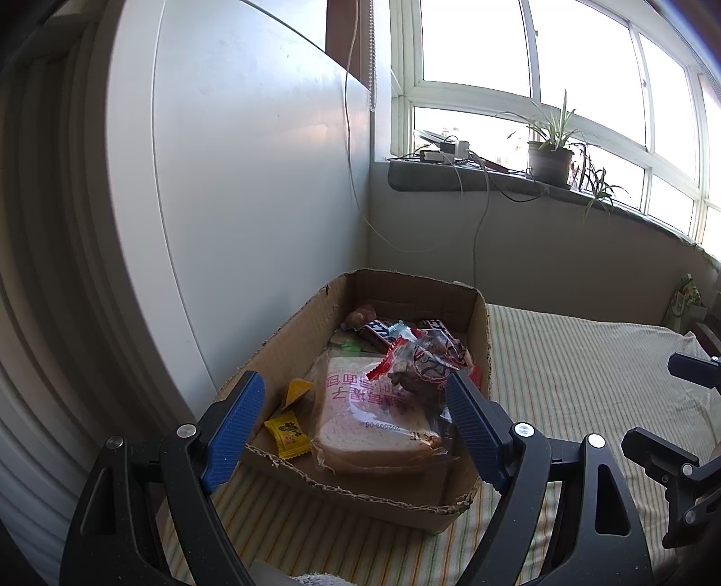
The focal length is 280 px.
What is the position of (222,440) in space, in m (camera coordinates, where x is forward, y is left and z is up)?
(0.071, 0.041, -0.044)

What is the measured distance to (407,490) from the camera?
0.157 meters

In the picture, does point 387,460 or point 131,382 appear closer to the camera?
point 387,460

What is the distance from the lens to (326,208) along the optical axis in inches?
16.96

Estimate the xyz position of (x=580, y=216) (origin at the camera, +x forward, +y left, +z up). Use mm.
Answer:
(532, -598, 220)

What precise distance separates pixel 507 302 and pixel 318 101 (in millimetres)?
676

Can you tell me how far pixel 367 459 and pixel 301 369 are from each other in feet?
0.409

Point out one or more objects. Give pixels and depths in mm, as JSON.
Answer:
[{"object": "bagged bread slice", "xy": [374, 424], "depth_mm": 161}, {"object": "open cardboard box", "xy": [469, 498], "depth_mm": 102}, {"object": "white panel", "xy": [253, 180], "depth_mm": 235}, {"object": "yellow candy", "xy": [286, 431], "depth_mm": 189}]

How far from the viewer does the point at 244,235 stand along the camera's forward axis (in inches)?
9.44

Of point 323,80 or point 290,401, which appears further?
point 323,80

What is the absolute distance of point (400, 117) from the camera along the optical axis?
113.7 centimetres

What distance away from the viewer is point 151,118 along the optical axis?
4.20 inches

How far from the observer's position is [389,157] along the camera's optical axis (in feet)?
2.706

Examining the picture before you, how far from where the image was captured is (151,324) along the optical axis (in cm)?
14.1

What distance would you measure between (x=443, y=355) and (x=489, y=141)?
4.540ft

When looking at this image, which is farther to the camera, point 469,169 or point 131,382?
point 469,169

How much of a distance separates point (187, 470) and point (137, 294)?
0.124 meters

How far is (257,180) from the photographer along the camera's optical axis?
24.1cm
